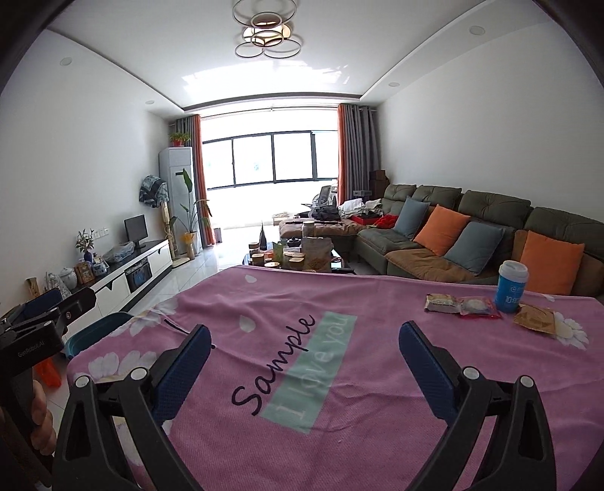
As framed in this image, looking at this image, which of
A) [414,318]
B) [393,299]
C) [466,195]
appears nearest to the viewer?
[414,318]

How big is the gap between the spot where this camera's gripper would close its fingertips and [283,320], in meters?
0.189

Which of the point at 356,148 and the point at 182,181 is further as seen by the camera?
the point at 356,148

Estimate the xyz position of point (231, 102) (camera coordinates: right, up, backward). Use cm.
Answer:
(-108.5, 235.8, -273.1)

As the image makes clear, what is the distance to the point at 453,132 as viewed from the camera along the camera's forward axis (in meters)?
1.646

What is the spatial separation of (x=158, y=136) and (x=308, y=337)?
12.713 ft

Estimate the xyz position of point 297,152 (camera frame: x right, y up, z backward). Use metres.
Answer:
(-0.156, 2.387, -4.690)

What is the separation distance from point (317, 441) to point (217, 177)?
5.247 meters

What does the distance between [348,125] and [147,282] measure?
355.7 centimetres

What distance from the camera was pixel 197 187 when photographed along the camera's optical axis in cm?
324.5

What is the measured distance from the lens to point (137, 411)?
1.67 inches

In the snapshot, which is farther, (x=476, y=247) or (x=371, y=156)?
(x=371, y=156)

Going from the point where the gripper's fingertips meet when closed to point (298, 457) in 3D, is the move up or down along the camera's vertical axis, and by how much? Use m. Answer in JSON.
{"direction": "down", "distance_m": 0.110}

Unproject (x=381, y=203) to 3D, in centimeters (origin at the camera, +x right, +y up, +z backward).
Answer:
(101.3, 76.9, -290.9)

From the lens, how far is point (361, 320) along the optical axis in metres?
0.300

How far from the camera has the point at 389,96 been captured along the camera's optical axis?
2.656 meters

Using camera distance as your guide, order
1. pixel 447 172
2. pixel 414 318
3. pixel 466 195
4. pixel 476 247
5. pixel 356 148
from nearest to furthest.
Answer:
pixel 414 318 < pixel 476 247 < pixel 466 195 < pixel 447 172 < pixel 356 148

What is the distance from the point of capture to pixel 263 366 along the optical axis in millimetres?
225

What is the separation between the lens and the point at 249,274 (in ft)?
1.532

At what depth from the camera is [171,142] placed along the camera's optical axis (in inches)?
111.82

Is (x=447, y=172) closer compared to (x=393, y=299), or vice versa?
(x=393, y=299)

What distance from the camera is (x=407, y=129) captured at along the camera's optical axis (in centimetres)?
248.2

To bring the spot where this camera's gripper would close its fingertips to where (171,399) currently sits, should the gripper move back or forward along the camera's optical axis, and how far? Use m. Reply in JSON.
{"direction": "back", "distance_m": 0.066}

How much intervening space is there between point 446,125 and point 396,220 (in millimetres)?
1188

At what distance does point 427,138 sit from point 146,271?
3.383m

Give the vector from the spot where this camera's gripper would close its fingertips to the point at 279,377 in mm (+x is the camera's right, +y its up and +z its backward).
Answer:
(-26, -79, -82)

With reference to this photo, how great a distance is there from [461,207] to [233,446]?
203.8cm
